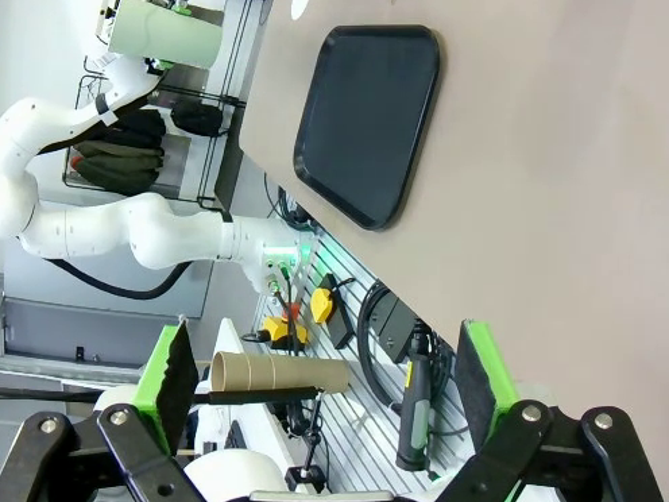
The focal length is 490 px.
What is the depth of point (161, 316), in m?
4.78
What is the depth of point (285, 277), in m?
1.10
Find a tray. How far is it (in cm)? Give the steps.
Pixel: (367, 123)
Opposite edges: (341, 210), (391, 26)
Apparent size = sqrt((391 - 341)^2 + (210 - 26)^2) = 191 px
Actual size: about 26.4 cm
Distance = focal length * actual size / apparent size = 490 * 26.4 / 191 = 67.7 cm
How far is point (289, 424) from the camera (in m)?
1.02
